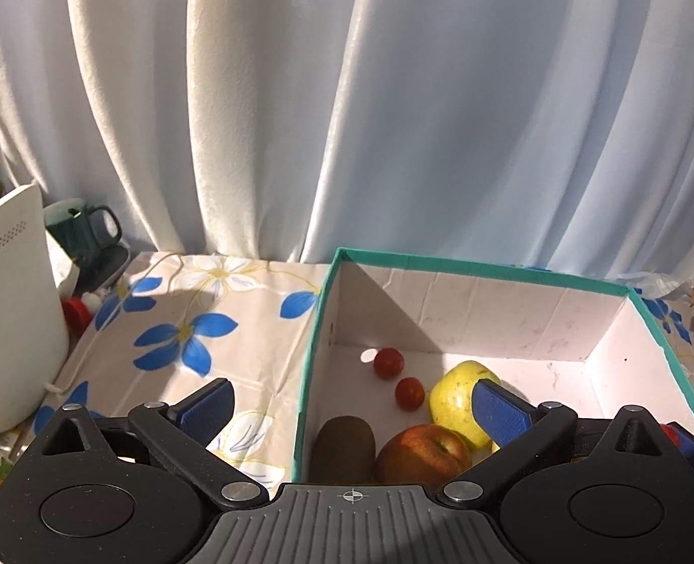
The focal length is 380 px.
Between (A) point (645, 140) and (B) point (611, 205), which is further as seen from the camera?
(B) point (611, 205)

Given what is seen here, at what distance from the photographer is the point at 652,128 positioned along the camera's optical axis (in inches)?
12.86

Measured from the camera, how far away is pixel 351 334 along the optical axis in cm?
34.1

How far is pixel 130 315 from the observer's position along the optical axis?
36.1 centimetres

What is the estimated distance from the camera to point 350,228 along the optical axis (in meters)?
0.424

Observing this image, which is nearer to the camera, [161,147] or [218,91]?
[218,91]

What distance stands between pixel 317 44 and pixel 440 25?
11.5 centimetres

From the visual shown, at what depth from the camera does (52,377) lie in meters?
0.277

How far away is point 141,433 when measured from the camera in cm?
7.7

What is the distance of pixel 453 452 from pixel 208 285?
1.024 ft

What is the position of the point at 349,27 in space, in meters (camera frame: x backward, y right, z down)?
(-0.277, 0.002, -0.223)

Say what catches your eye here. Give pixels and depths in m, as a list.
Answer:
- kiwi (343, 447): 0.230 m
- dark green mug (83, 233): 0.379 m
- yellow-green pear (454, 394): 0.258 m
- floral cloth (210, 331): 0.354 m
- red apple (426, 455): 0.211 m

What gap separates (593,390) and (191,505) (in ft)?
1.294

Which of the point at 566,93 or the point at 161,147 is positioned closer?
the point at 566,93

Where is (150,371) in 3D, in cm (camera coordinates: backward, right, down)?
(-30.7, -18.1, 8.2)

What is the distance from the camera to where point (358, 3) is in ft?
0.847

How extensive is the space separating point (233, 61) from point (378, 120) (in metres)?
0.150

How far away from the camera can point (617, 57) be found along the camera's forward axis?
290mm
